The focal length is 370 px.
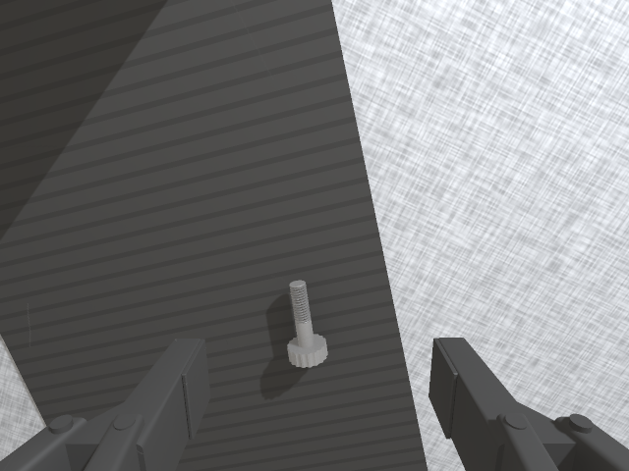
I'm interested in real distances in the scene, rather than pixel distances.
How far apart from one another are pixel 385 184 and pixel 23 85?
8.22 inches

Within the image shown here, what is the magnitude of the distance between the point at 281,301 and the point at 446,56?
6.59 inches

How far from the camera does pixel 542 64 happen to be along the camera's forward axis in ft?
0.645

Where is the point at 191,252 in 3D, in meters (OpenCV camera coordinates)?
(-0.075, 0.010, 0.228)

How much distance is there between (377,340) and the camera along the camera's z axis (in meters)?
0.239

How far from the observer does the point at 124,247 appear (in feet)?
0.752

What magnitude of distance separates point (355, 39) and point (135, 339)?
226mm

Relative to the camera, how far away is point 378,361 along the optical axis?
24.3 centimetres

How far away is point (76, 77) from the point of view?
0.204m

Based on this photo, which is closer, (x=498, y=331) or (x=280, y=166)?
(x=280, y=166)

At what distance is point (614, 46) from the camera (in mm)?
193

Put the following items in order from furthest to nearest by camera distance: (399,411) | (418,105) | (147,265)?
(399,411) > (147,265) > (418,105)

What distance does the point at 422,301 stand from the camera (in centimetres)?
23.4

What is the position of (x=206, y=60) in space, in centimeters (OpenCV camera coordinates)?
(-5.7, -9.3, 20.0)

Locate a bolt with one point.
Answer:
[306,342]

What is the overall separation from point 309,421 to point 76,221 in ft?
0.650

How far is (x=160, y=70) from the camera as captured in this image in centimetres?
20.2
